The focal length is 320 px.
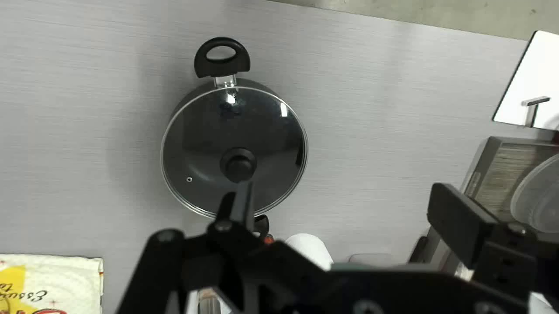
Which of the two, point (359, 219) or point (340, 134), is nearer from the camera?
point (340, 134)

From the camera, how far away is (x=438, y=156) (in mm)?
766

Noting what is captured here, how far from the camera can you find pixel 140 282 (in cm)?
8.8

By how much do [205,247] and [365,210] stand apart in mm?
733

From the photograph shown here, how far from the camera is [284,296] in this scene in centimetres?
8.4

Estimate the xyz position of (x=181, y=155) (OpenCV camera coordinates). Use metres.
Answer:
(-0.165, -0.004, 0.535)

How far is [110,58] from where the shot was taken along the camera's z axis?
0.542 metres

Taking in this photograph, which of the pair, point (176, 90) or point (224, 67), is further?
point (176, 90)

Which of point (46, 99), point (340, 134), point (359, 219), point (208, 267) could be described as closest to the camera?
point (208, 267)

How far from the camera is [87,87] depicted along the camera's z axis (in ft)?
1.825

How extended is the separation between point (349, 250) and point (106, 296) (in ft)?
2.005

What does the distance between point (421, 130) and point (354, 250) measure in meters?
0.357

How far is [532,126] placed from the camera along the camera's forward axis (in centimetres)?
77.2

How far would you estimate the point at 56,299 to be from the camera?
0.746 m

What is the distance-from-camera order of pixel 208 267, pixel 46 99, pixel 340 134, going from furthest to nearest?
1. pixel 340 134
2. pixel 46 99
3. pixel 208 267

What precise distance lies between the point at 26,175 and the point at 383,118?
0.715 m

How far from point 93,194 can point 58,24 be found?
31.7 centimetres

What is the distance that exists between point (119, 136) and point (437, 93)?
25.73 inches

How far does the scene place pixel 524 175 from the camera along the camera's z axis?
0.818 meters

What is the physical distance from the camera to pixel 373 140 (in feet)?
2.331

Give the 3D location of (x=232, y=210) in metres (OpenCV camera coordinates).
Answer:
(-0.019, 0.021, 0.128)

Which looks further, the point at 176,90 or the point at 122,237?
the point at 122,237

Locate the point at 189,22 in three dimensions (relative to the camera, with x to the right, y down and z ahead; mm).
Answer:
(-154, -230, 541)
